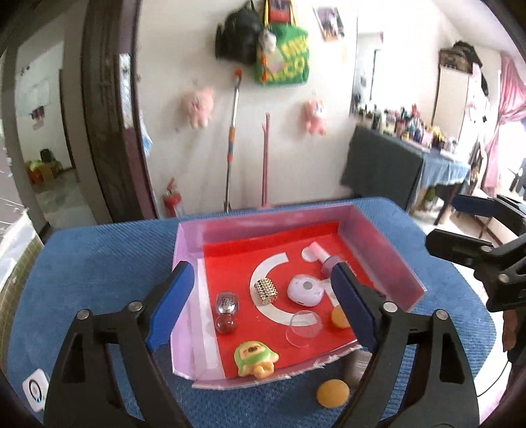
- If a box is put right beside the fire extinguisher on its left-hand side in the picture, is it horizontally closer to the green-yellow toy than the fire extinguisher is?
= no
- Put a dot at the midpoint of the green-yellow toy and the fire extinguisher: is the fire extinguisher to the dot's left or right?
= left
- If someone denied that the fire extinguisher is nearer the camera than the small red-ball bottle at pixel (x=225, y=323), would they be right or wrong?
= right
